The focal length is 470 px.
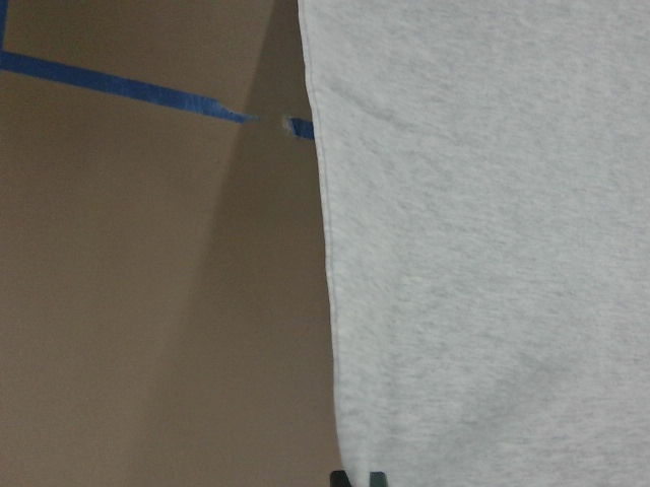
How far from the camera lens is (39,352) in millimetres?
256

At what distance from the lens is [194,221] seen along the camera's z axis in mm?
265

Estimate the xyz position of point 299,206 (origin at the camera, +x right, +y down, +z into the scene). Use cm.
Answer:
(-1.5, -2.3, 27.0)

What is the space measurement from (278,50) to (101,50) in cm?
9.5

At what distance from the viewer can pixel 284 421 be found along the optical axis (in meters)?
0.284

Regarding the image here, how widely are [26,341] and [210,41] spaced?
192mm

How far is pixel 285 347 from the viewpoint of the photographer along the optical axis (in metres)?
0.279

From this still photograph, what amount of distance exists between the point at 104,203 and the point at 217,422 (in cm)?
14.1

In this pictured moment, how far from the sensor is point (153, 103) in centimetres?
26.0

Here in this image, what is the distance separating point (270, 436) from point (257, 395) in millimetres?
27

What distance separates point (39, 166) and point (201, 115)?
0.294 feet

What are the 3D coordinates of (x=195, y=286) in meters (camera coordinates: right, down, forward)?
(-0.073, 0.023, 0.267)

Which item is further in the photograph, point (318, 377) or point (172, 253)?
point (318, 377)

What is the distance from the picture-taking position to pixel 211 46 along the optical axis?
26.1 centimetres

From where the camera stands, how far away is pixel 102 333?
260 millimetres

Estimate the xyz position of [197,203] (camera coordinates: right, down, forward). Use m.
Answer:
(-0.072, -0.024, 0.265)

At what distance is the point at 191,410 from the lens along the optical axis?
10.76 inches

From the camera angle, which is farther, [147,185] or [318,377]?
[318,377]

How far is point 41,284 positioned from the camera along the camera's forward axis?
0.253m

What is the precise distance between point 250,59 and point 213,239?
4.06 inches
